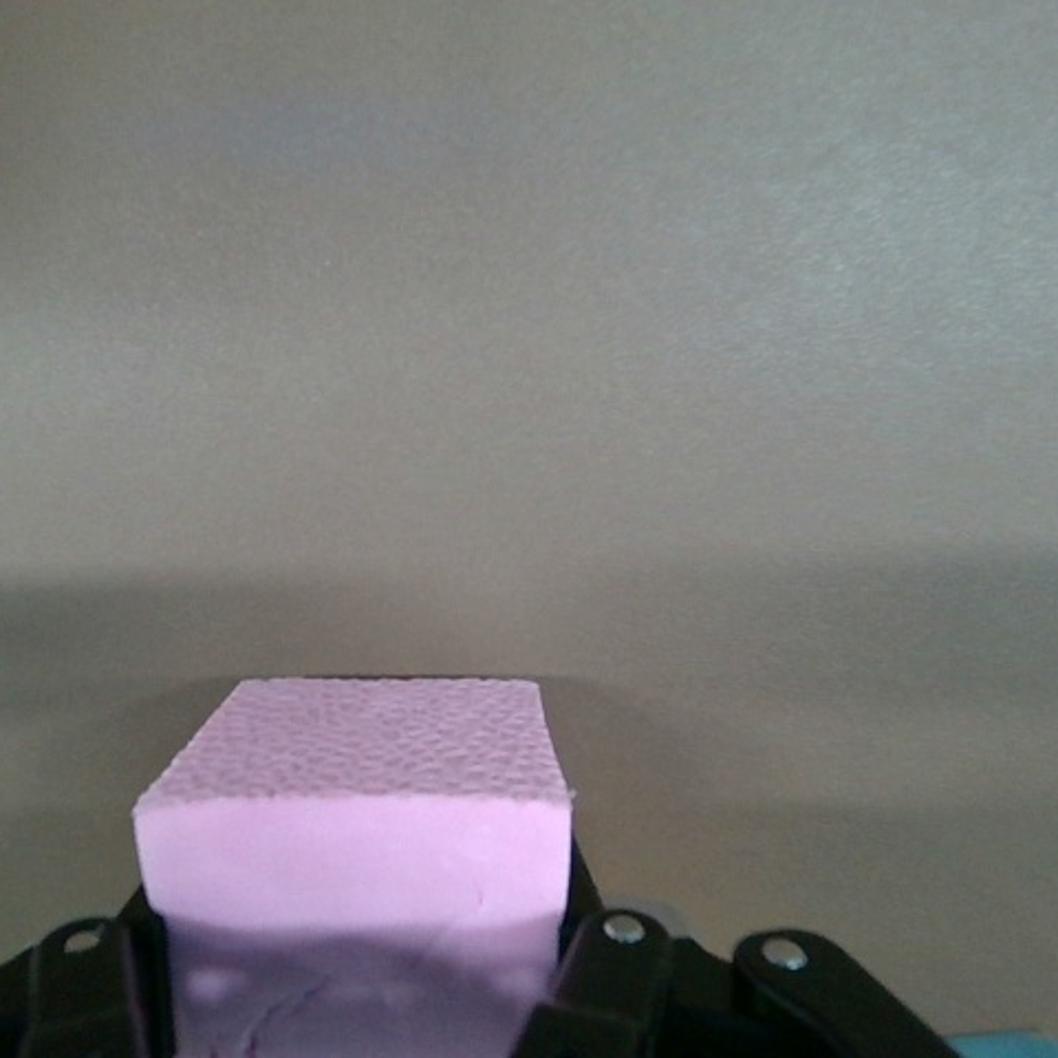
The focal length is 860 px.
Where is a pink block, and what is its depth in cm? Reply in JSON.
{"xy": [353, 843], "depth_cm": 11.2}
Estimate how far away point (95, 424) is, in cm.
19.3
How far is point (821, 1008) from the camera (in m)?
0.096
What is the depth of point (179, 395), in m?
0.190
